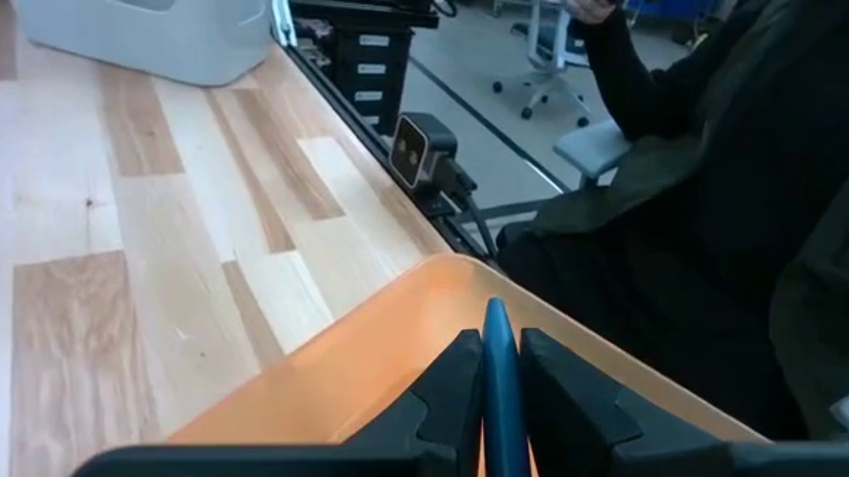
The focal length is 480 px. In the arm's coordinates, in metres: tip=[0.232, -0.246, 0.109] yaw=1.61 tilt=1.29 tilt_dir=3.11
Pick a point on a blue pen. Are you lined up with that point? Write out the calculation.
Blue pen: pixel (496, 384)
Where the gripper would land, going straight down: (497, 350)
Offset right in the image ≈ -0.004 m
Offset up in the image ≈ -0.016 m
Image right, in the arm's axes = (cos(yaw), sin(yaw)) = (cos(1.61), sin(1.61)) = (-0.039, 0.999)
Image up, in the arm's axes = (-sin(yaw), cos(yaw)) = (-0.999, -0.039)
Move = offset right × image right + offset up × image up = -0.004 × (-0.039, 0.999) + (-0.016) × (-0.999, -0.039) = (0.016, -0.003) m
Target = tip + move = (0.232, -0.246) + (0.016, -0.003) = (0.248, -0.249) m
Length of the move = √(0.016² + (-0.003)²) = 0.016 m
Lined up (within 0.02 m)? 0.016 < 0.02, so yes
